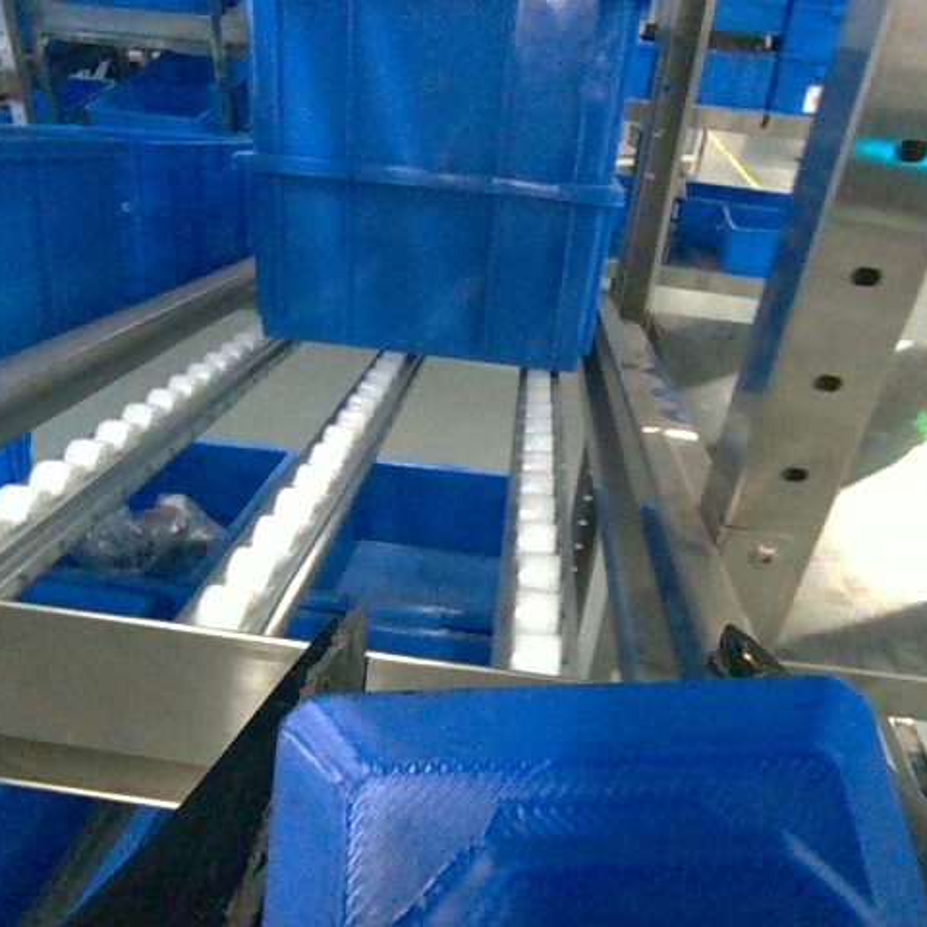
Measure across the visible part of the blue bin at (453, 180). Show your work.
Physical size ~ 31.1 cm
Endpoints: (257, 176), (614, 185)
Apparent size = sqrt((614 - 257)**2 + (185 - 176)**2) = 357 px
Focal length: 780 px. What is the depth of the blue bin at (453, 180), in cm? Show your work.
Depth = focal length * physical size / apparent size = 780 * 31.1 / 357 = 67.9 cm
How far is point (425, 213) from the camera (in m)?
0.683
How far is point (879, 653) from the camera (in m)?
0.498
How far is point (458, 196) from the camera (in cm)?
67.3
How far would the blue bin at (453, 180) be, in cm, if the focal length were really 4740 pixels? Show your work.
Depth = focal length * physical size / apparent size = 4740 * 31.1 / 357 = 412.9 cm
